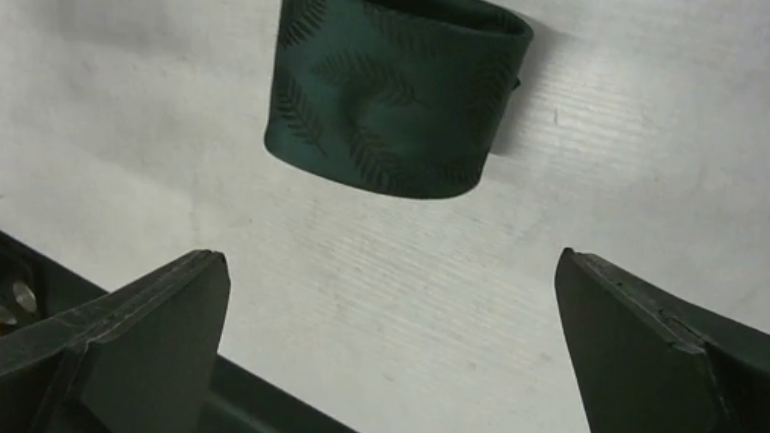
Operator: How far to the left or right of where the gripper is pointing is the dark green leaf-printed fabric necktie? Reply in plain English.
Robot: I need to move sideways to line up with the dark green leaf-printed fabric necktie, and the move is 0.005 m right.
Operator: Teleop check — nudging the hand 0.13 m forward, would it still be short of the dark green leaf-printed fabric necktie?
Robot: No.
